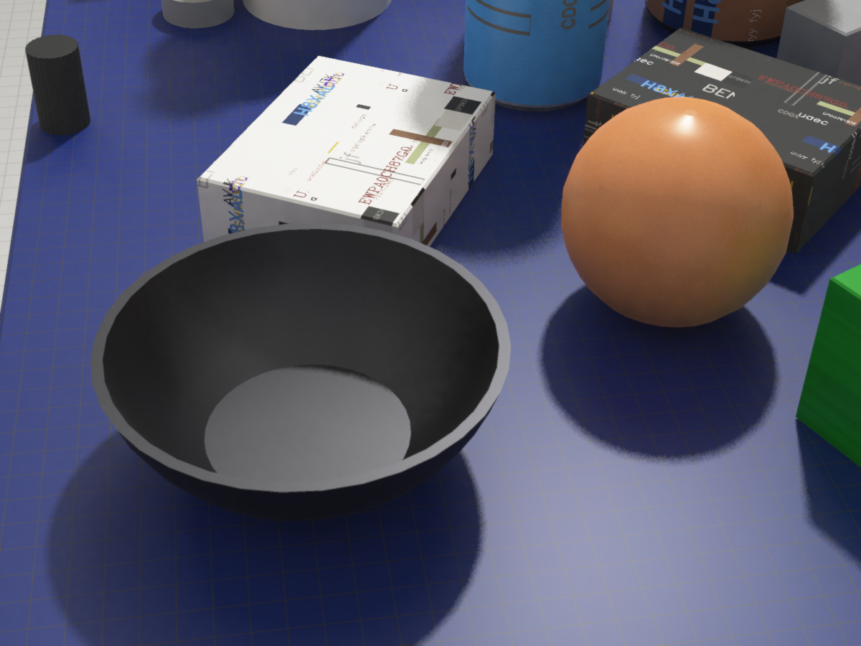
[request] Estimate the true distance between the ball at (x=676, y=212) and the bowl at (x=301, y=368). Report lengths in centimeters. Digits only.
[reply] 11.3
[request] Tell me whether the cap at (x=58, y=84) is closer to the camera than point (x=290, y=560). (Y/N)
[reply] N.
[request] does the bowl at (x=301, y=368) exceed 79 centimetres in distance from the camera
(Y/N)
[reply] N.
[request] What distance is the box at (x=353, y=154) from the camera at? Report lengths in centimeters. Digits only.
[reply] 43.2
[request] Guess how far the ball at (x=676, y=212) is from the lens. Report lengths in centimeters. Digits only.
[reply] 36.3
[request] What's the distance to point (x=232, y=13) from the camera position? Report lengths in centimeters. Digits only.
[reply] 56.5
